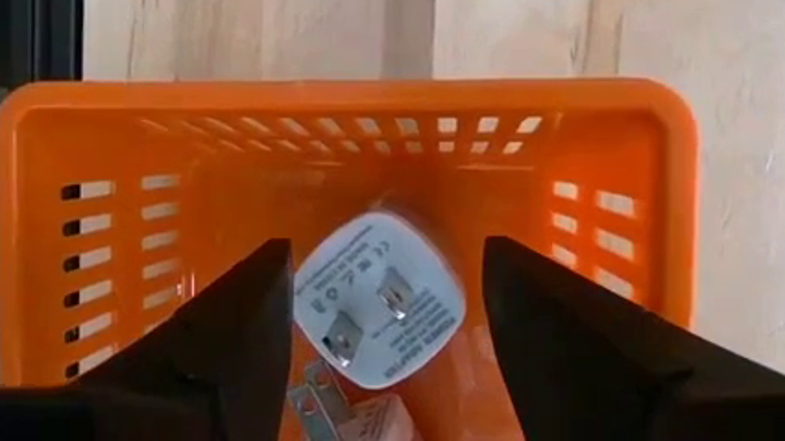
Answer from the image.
(1) From where the fingers are now, what move reaches the orange tray seen at (37,196)? Give all three directions.
Solution: Left by 6.7 centimeters; up by 1.1 centimeters; forward by 0.4 centimeters.
